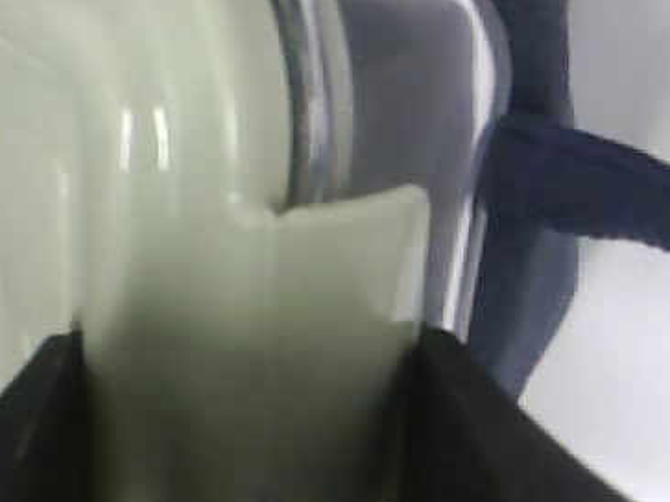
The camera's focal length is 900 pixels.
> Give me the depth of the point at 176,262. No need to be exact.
Depth: 4 inches.
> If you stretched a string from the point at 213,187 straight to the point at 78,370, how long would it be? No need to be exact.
~1 inch
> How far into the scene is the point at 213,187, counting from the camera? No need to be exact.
Roughly 4 inches from the viewpoint.
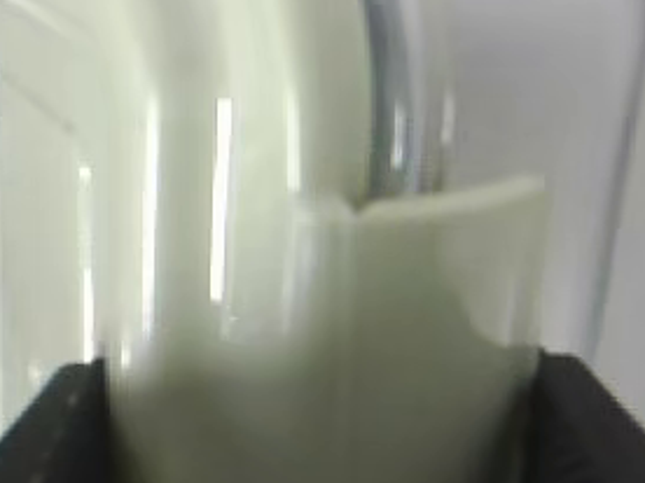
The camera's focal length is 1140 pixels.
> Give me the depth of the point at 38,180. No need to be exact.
Depth: 5 inches.
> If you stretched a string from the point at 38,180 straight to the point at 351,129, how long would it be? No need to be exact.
~2 inches
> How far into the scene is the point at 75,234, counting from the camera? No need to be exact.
Roughly 5 inches from the viewpoint.
